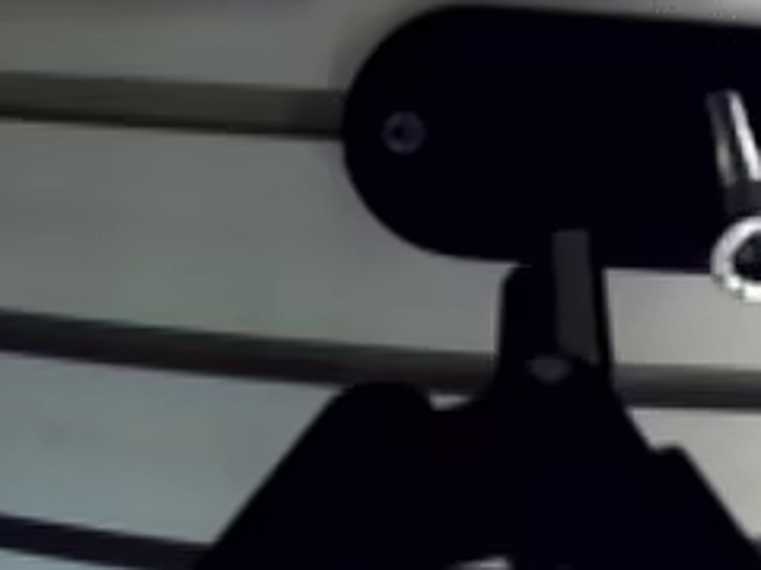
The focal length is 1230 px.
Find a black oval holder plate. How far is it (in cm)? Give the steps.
Pixel: (526, 119)
Opposite edges: (621, 264), (636, 20)
Apparent size = sqrt((636 - 621)^2 + (264 - 20)^2) = 244 px
Real size ≈ 4.4 cm
Distance from the camera = focal length * real size / apparent size = 1230 * 4.4 / 244 = 22.2 cm
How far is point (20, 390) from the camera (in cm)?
24.0
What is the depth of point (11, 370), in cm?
23.9
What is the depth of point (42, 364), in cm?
23.8
